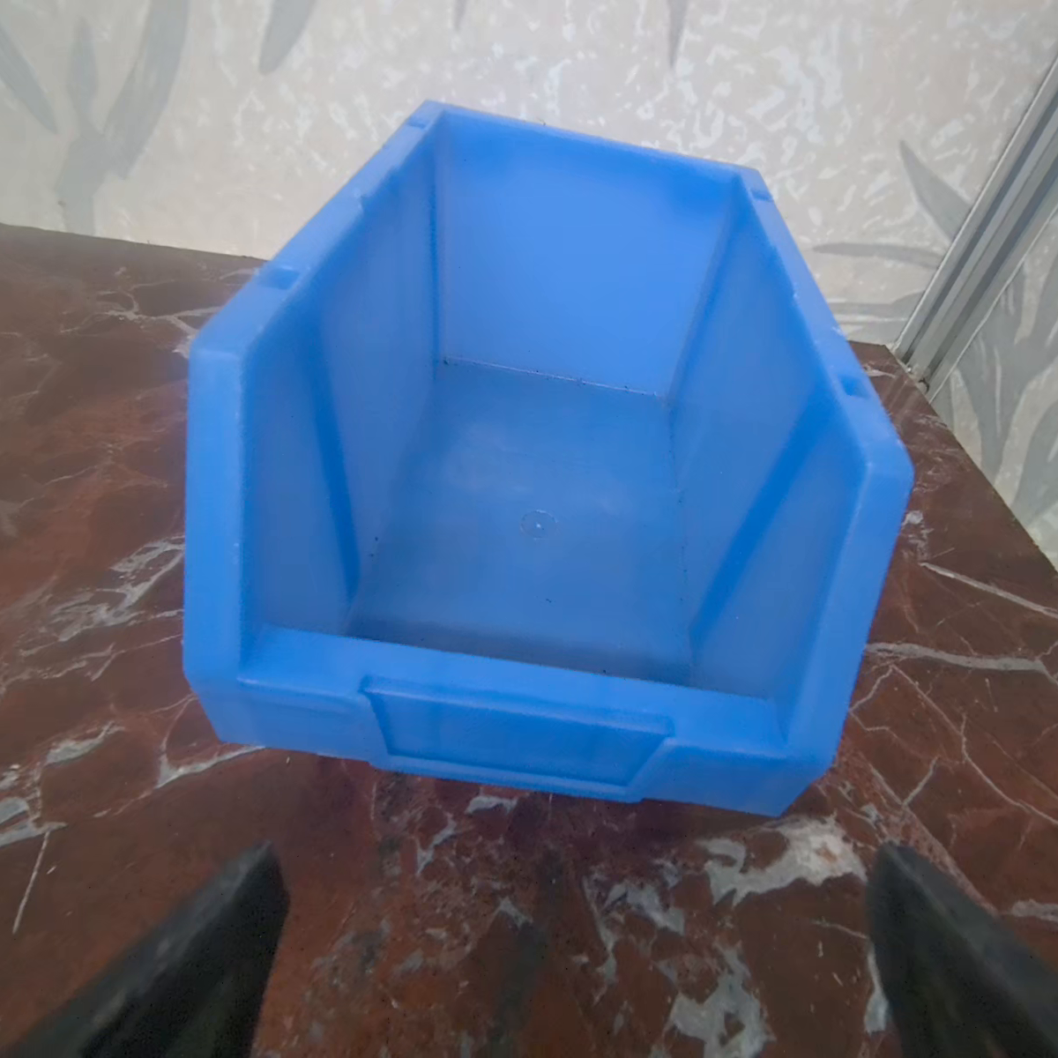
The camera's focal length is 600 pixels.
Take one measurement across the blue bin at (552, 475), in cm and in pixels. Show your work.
True size ≈ 15.1 cm
Opposite edges: (189, 397), (901, 521)
Size in the image = sqrt((901 - 189)^2 + (521 - 397)^2) = 723 px
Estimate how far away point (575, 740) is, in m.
0.148
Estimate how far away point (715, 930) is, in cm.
16.7
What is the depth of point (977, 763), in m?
0.217
